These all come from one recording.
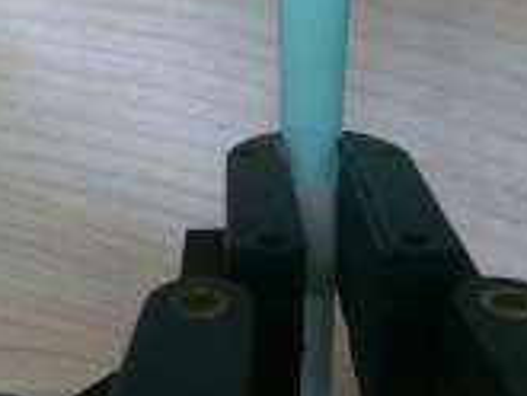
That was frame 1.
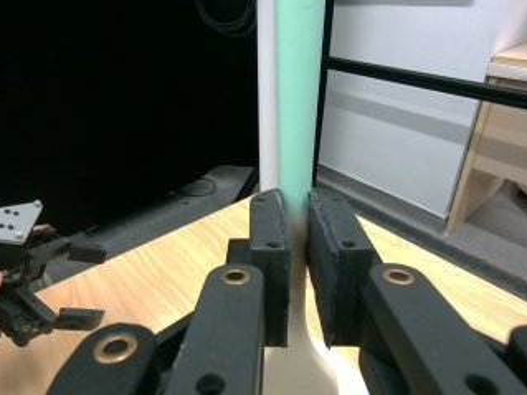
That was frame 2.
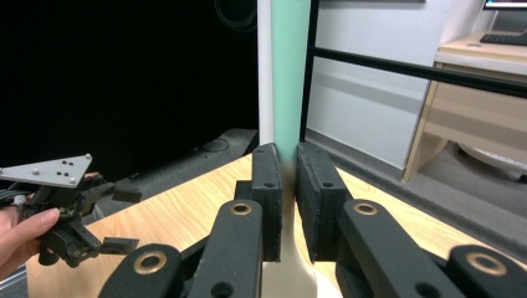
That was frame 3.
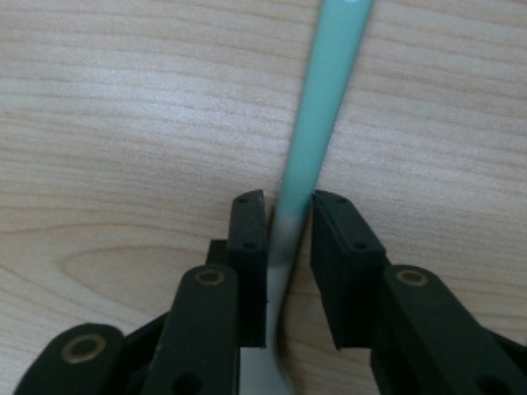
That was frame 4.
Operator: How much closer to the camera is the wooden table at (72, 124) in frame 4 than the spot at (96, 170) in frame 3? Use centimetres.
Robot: 124.4 cm
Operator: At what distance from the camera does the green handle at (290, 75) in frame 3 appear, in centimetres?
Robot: 8.7 cm
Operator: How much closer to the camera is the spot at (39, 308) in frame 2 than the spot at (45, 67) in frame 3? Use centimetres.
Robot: 73.4 cm
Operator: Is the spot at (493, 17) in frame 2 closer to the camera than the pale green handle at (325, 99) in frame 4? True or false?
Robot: False
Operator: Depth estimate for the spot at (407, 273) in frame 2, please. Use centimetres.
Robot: 7.0 cm
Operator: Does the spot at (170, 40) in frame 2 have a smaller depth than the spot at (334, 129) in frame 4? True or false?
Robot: False
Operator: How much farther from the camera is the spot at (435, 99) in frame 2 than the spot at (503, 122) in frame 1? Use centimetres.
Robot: 120.9 cm
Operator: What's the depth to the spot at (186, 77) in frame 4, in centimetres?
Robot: 11.2 cm
